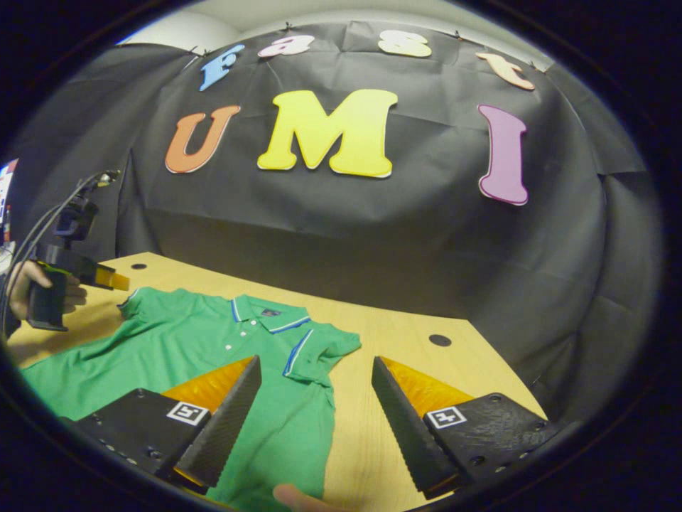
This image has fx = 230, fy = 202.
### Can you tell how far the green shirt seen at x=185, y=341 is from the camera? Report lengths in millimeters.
274 millimetres

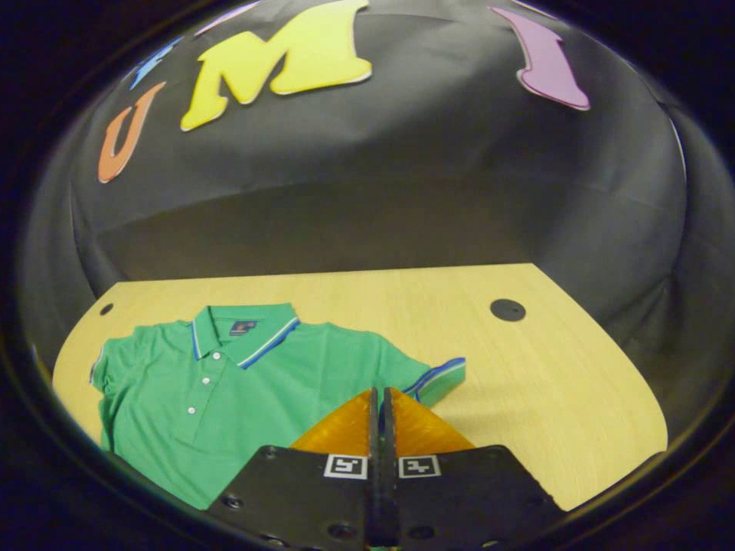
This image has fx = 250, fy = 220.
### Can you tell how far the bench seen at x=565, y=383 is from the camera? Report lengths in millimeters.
179 millimetres

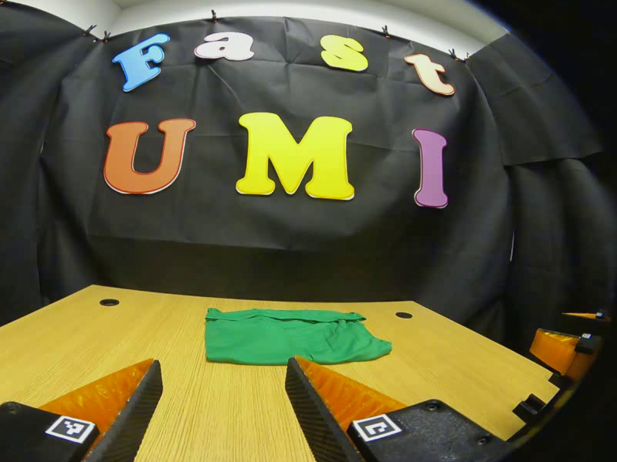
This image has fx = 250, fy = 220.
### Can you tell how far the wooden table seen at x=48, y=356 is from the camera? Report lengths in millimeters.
164 millimetres

